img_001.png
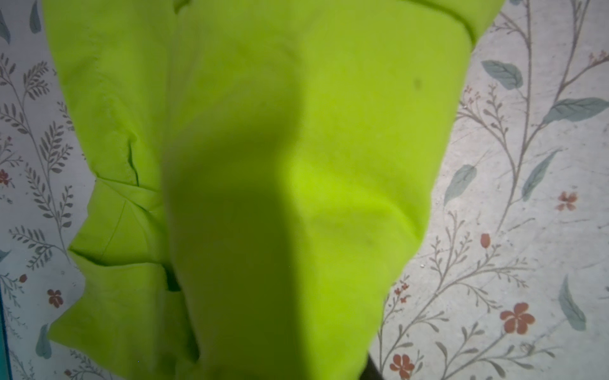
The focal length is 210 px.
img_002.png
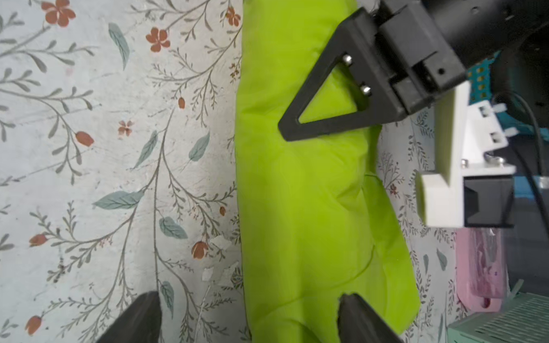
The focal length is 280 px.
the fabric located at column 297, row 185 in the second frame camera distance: 7.4 inches
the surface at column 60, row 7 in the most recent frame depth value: 6.6 inches
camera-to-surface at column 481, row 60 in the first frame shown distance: 4.8 inches
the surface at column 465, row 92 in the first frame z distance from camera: 4.9 inches
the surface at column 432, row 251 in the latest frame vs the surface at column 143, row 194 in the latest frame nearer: The surface at column 143, row 194 in the latest frame
